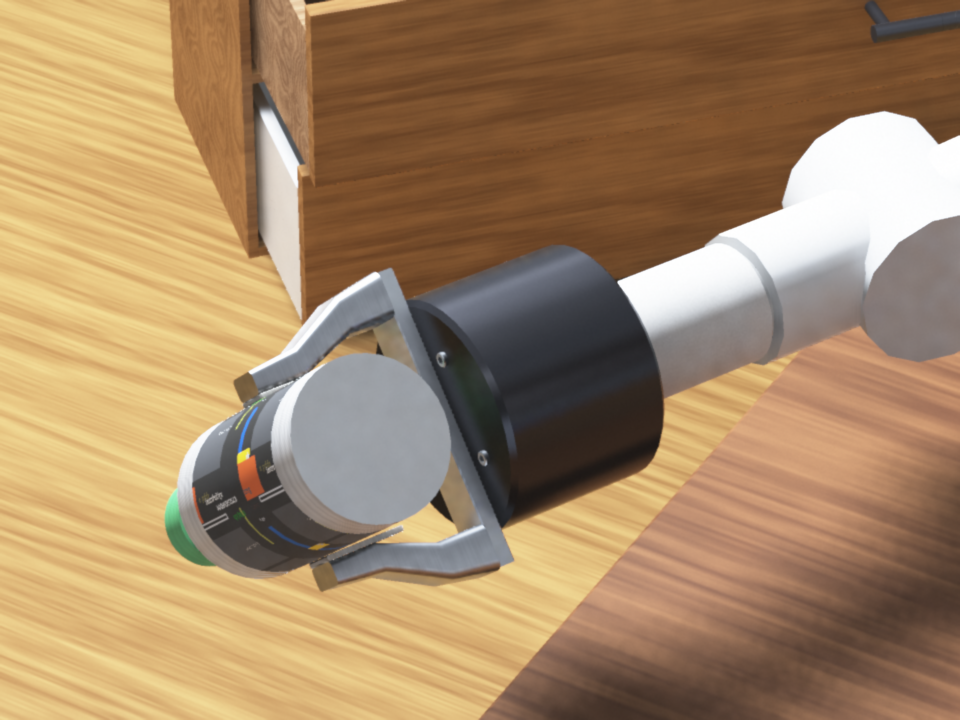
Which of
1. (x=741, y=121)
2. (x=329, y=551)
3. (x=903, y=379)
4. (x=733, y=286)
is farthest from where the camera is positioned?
(x=741, y=121)

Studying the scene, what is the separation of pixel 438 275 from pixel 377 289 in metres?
1.247

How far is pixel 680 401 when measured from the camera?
2.504 m

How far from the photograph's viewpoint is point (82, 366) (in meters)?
2.532

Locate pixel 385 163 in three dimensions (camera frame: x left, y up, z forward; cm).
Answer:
(5.7, 11.8, 244.5)

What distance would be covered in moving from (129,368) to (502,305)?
1.257m

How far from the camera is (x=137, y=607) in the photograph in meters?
2.349

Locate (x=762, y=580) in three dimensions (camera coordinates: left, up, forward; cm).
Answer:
(-9.7, -7.6, 140.4)

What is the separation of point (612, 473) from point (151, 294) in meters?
1.303

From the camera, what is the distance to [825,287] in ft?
4.457

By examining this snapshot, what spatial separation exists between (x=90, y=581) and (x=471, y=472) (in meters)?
1.093

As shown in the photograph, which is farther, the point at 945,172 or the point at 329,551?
the point at 945,172

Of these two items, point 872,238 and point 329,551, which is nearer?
point 329,551

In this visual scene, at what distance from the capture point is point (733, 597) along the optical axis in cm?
139.7

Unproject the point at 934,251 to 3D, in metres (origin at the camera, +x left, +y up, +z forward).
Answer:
(-0.153, 0.036, 1.367)

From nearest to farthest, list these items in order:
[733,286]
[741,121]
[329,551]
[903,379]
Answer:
[329,551] < [733,286] < [903,379] < [741,121]

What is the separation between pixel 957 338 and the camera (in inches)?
54.89

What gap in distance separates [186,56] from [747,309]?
139.9 centimetres

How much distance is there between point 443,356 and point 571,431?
4.7 centimetres

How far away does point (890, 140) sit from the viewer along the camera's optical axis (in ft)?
4.583

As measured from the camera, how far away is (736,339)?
1345mm

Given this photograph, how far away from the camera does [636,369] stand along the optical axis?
1301mm

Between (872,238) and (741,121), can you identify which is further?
(741,121)
